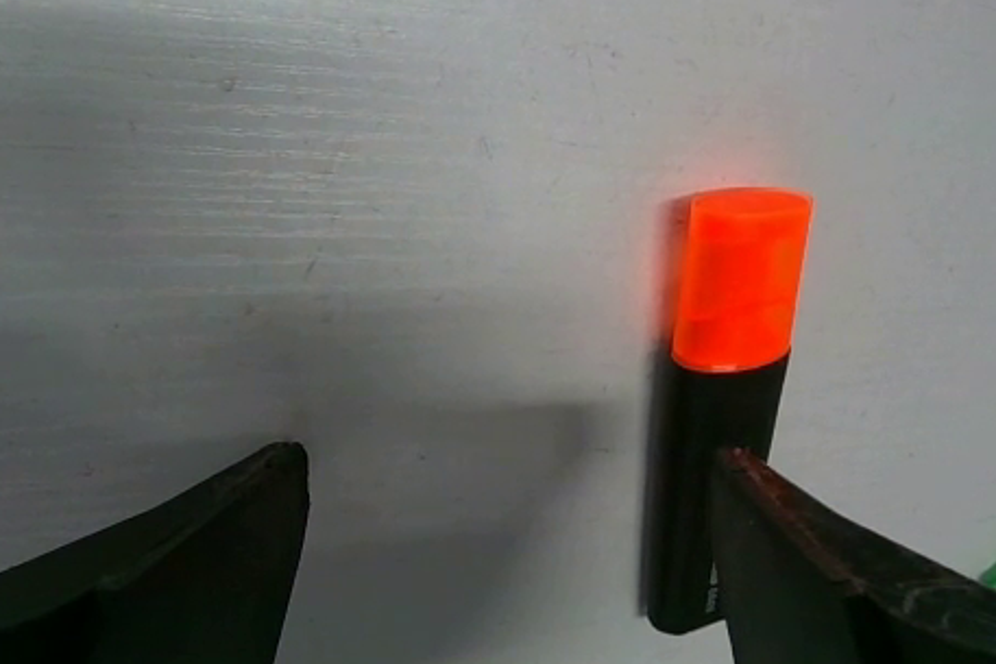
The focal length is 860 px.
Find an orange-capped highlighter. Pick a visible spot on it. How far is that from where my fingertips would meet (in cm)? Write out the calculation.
Where the fingertips would meet: pixel (504, 466), depth ≈ 14.9 cm
Orange-capped highlighter: pixel (742, 242), depth ≈ 15.8 cm
Ahead = object depth − fingertip depth = 15.8 − 14.9 = 0.9 cm
Right of the fingertips ≈ 4.4 cm
Down from the fingertips ≈ -4.0 cm
Straight-line distance = √(ahead² + right² + down²) = √(0.9² + 4.4² + (-4.0)²) = 6.0 cm
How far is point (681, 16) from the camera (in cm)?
15.0
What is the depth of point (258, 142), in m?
0.13
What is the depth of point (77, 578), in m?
0.09
